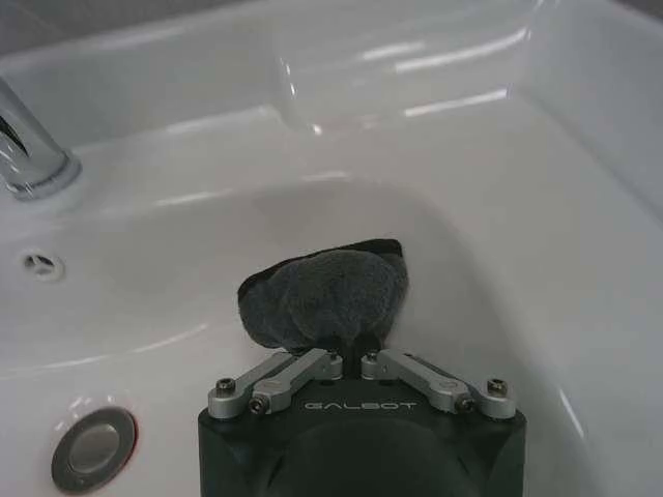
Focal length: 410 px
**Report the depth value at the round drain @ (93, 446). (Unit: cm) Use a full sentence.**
The round drain @ (93, 446) lies at roughly 29.7 cm from the camera.

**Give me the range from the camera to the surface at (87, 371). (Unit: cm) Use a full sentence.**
From the viewpoint of this photo, the surface at (87, 371) is 32.1 cm away.

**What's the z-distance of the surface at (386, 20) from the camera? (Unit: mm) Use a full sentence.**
The surface at (386, 20) is at a depth of 282 mm.

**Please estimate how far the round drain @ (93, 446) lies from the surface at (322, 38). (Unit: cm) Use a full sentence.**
In the real scene, the round drain @ (93, 446) and the surface at (322, 38) are separated by 34.2 cm, point to point.

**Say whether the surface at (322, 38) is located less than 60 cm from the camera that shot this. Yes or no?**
yes

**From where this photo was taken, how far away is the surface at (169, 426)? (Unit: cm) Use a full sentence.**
Seen from the camera, the surface at (169, 426) lies at a depth of 29.7 cm.

